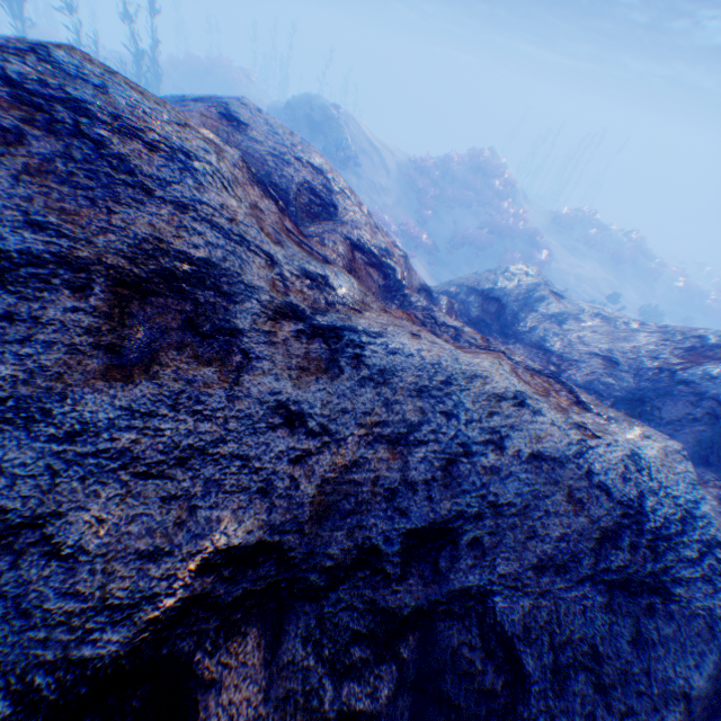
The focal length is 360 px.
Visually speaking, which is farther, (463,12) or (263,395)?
(463,12)

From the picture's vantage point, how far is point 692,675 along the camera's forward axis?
206 centimetres

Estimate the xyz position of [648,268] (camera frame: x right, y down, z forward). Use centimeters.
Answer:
(1814, -579, 2272)

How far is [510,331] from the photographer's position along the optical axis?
7.50m

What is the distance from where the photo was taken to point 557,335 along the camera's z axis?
7.28 metres

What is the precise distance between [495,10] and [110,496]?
133 ft

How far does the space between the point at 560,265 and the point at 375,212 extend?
11.0m

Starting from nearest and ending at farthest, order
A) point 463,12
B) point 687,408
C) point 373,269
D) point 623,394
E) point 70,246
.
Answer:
point 70,246
point 373,269
point 687,408
point 623,394
point 463,12

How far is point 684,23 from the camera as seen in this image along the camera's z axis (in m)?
19.7

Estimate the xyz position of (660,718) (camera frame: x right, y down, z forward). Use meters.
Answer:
(1.68, 2.00, 2.02)

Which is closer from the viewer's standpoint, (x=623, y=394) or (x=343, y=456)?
(x=343, y=456)

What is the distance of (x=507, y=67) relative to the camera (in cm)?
5294

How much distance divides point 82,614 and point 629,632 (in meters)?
2.86

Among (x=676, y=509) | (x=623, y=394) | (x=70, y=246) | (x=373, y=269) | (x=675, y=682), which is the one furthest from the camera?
(x=623, y=394)

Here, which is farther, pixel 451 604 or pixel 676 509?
pixel 676 509

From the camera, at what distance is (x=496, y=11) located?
28500 mm

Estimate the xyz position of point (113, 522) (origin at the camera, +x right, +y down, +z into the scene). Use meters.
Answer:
(-1.08, 0.71, 1.58)

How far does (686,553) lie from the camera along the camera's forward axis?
7.54ft

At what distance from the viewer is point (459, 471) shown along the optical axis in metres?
2.47

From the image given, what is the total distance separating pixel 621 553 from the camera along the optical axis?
2.32 metres

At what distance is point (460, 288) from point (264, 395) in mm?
6503

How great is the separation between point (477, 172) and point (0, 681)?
82.7ft

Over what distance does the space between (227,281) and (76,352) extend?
0.89 meters
